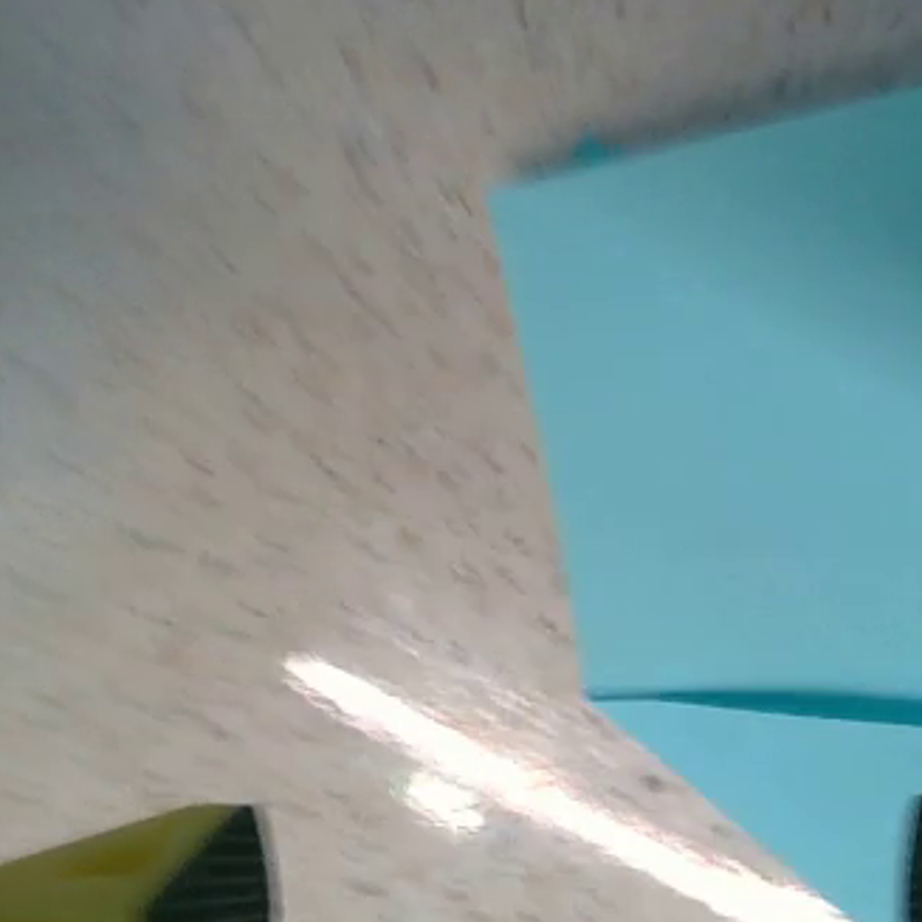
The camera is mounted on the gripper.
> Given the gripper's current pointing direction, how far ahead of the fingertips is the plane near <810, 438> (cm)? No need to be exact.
11 cm
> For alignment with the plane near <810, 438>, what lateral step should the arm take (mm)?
right by 41 mm
